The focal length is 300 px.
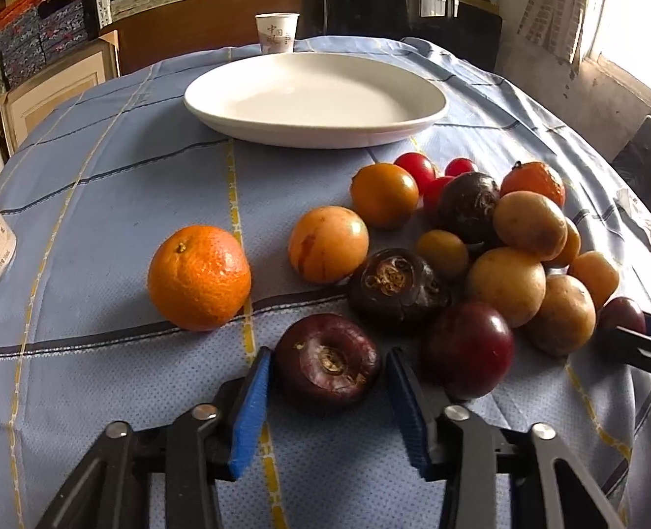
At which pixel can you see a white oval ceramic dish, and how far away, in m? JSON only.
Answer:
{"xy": [315, 97], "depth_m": 0.292}

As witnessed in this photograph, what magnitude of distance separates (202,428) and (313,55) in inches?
16.44

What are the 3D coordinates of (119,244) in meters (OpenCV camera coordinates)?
(-0.132, -0.014, 0.163)

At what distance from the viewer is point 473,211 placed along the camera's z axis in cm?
14.2

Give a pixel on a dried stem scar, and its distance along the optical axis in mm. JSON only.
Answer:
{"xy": [328, 360], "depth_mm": 108}

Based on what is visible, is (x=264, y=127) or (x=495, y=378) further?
(x=264, y=127)

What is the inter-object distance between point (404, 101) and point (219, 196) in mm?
230

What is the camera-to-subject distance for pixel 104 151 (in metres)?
0.24

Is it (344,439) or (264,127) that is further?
(264,127)

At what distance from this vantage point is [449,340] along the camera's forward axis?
0.10m

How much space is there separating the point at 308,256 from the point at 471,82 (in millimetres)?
506

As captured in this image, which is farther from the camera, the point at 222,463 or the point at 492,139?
the point at 492,139

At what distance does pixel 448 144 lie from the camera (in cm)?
25.7

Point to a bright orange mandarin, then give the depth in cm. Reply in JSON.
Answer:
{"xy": [199, 277], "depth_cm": 11.1}

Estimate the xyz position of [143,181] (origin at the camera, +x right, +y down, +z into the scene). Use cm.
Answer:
(-14.3, -6.7, 20.2)

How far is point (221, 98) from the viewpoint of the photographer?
270 mm

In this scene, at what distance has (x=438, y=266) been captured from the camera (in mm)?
142

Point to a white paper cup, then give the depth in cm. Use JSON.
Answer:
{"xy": [276, 31], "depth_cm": 38.2}

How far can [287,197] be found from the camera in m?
0.19

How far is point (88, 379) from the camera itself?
0.357 ft

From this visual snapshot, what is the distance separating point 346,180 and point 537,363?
0.544 ft
